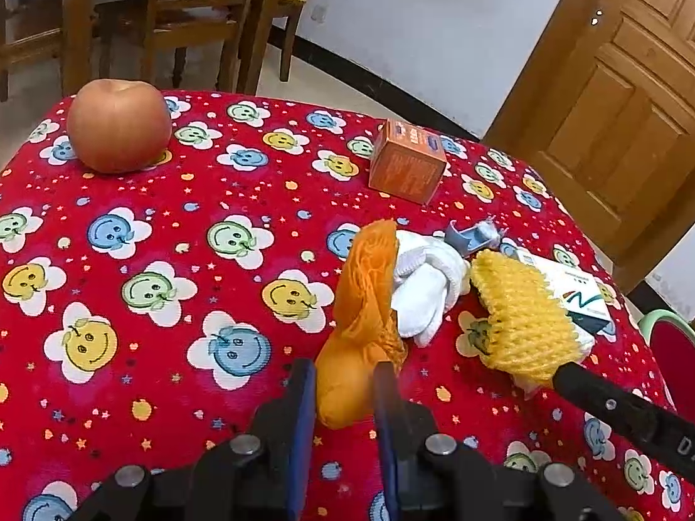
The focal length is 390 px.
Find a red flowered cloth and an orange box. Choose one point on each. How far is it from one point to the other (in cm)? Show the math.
Red flowered cloth: pixel (100, 323), depth ~ 15.5 cm
Orange box: pixel (407, 162), depth ~ 27.1 cm
Offset in the image plane ~ 19.1 cm
Depth offset = 27.1 - 15.5 = 11.6 cm
Straight-line distance = sqrt(offset in the image plane**2 + depth offset**2) = sqrt(19.1**2 + 11.6**2) = 22.3 cm
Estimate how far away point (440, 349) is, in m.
0.208
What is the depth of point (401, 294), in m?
0.180
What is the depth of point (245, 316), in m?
0.185
